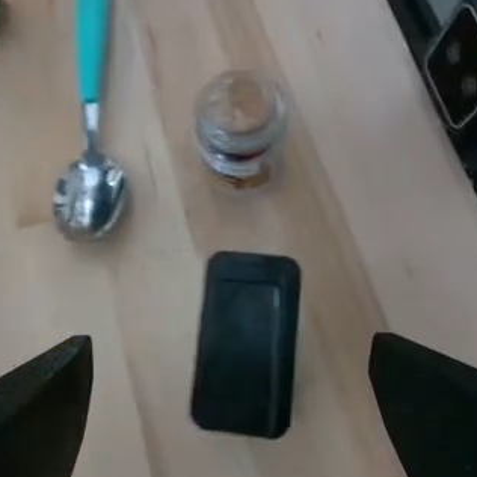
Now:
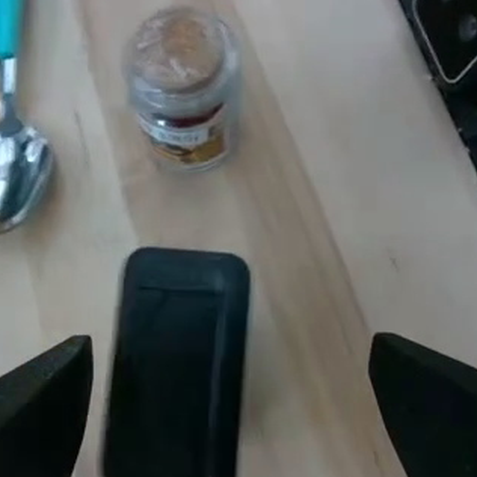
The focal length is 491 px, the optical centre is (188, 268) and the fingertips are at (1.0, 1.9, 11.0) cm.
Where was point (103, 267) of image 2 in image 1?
[169, 271]
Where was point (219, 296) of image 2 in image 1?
[279, 288]
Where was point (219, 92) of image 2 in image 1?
[269, 136]
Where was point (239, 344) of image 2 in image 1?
[293, 325]
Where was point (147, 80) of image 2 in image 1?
[215, 125]
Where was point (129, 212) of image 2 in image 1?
[189, 227]
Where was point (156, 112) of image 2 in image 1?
[219, 150]
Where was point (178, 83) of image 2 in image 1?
[239, 128]
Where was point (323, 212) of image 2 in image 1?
[350, 229]
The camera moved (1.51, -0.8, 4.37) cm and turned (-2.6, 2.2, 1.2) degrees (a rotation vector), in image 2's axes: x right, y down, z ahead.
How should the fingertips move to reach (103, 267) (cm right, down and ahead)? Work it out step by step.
In image 1: (169, 271)
Lens distortion: small
With the camera's turn undone = (169, 271) rotated by (2.6, -2.2, -1.2) degrees = (150, 249)
Disparity in x = 150 - 103 = 47 px
Pixels from centre = 150 - 188 = -38 px
Depth = (focal length · move right - pixels from centre · move ahead) / disparity = (491 · 1.51 - (-38) · 4.37) / 47 = (741.41 - (-166.06)) / 47 = 907.47 / 47 = 19.3 cm
Right of the camera = (x - centre x) · depth / focal length = (103 - 188) · 19.3 / 491 = -3.3 cm
Down from the camera = (y - centre y) · depth / focal length = (267 - 268) · 19.3 / 491 = 0.0 cm
Offset = (right, down, depth) - fingertips = (-3.3, 0.0, 19.3) - (1.0, 1.9, 11.0) = (-4.3, -1.9, 8.3) cm
Is that point where the fingertips would close? no
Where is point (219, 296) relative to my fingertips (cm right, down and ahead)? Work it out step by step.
In image 1: (279, 288)
Lens distortion: small
With the camera's turn undone = (279, 288) rotated by (2.6, -2.2, -1.2) degrees = (260, 264)
Disparity in x = 260 - 219 = 41 px
Pixels from centre = 260 - 188 = 72 px
Depth = (focal length · move right - pixels from centre · move ahead) / disparity = (491 · 1.51 - 72 · 4.37) / 41 = (741.41 - 314.64) / 41 = 426.77 / 41 = 10.4 cm
Right of the camera = (x - centre x) · depth / focal length = (219 - 188) · 10.4 / 491 = 0.7 cm
Down from the camera = (y - centre y) · depth / focal length = (296 - 268) · 10.4 / 491 = 0.6 cm
Offset = (right, down, depth) - fingertips = (0.7, 0.6, 10.4) - (1.0, 1.9, 11.0) = (-0.3, -1.3, -0.6) cm
Is that point where the fingertips would close? maybe
